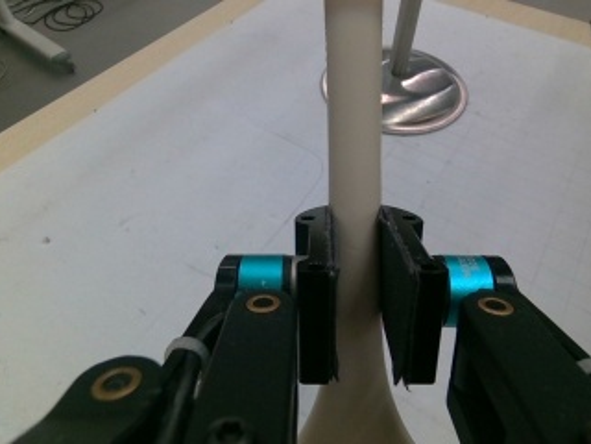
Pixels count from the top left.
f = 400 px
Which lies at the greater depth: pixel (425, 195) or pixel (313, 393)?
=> pixel (425, 195)
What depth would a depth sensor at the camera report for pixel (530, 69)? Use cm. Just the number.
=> 42.5
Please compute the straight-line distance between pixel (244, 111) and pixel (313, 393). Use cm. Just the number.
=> 26.3
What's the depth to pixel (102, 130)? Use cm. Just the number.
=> 37.6
